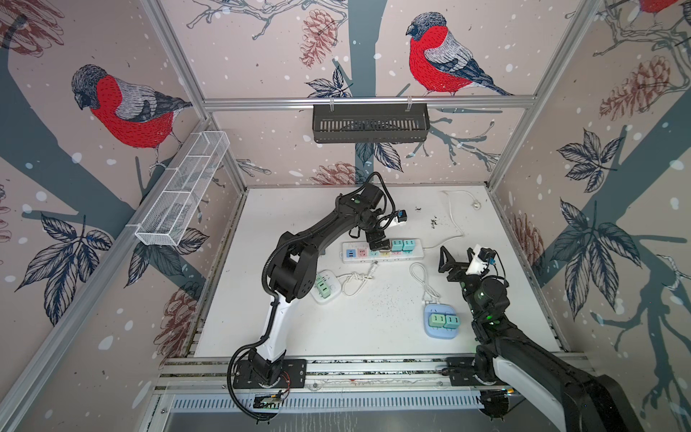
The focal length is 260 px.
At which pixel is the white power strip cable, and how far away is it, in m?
(448, 226), 1.083 m
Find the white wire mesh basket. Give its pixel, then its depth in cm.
(177, 195), 77.8 cm
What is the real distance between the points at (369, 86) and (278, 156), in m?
0.49
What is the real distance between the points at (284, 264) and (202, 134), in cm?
63.2
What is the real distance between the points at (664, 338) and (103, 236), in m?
1.26
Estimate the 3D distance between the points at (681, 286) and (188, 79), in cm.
137.7
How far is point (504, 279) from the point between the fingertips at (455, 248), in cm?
18.6
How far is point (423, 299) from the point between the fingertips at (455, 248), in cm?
20.9
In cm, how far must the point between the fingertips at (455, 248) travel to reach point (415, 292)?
21.5
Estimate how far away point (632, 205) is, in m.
0.61
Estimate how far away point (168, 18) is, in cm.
75.9
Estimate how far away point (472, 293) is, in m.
0.70
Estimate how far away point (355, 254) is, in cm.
96.7
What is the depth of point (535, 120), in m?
0.98
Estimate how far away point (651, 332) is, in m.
0.59
